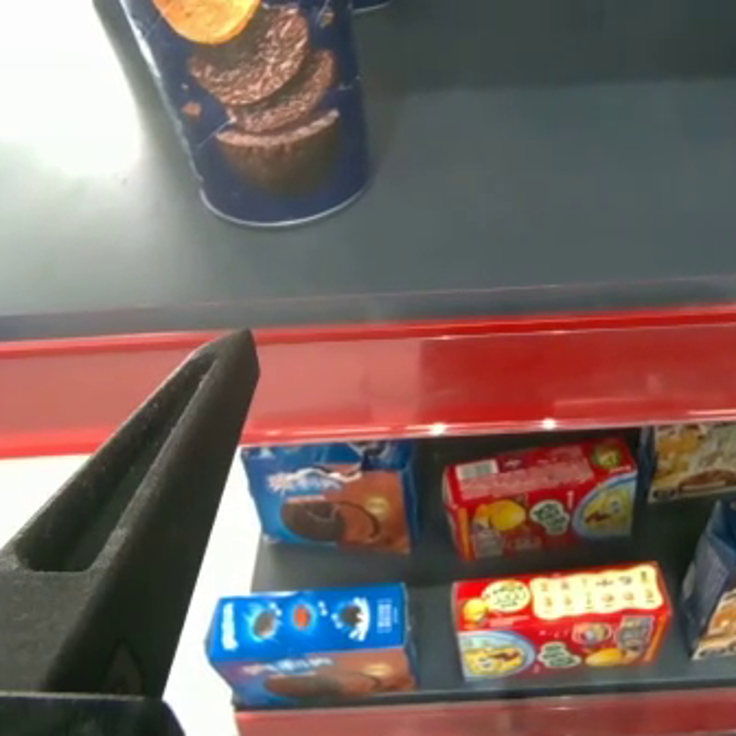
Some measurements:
<question>What's the physical length of the dark blue cracker box at column 305, row 647? Tell me briefly.</question>
<answer>I make the dark blue cracker box at column 305, row 647 about 5.2 in.</answer>
